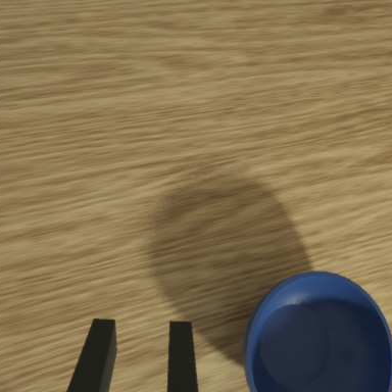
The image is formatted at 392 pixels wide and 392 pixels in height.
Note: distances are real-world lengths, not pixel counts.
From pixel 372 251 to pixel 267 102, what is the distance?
143 mm

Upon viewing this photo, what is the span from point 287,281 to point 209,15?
213 millimetres

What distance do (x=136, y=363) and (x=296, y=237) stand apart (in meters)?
0.144

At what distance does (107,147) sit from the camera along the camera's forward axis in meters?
0.231

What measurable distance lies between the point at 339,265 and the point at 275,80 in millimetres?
153

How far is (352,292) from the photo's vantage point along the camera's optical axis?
0.231 m

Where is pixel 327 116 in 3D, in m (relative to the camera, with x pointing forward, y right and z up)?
(0.289, 0.108, 0.066)

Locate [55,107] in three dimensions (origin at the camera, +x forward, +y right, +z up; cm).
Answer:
(22.6, -9.7, 6.1)

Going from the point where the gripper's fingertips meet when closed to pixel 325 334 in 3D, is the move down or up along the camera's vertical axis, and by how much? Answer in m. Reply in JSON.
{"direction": "down", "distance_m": 0.051}

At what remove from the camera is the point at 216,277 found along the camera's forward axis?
23.6 centimetres

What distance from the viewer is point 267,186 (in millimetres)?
261

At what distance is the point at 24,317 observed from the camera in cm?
19.8

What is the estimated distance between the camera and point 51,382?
7.71 inches

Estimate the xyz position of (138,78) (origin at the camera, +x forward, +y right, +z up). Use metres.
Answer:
(0.247, -0.043, 0.086)

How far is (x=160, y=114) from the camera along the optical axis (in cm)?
24.7

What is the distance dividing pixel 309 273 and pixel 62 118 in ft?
0.630

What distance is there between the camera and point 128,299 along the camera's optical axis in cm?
21.7

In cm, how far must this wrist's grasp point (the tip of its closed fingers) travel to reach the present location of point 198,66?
21.2

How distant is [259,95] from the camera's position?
0.899 feet

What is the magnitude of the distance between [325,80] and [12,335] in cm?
30.1
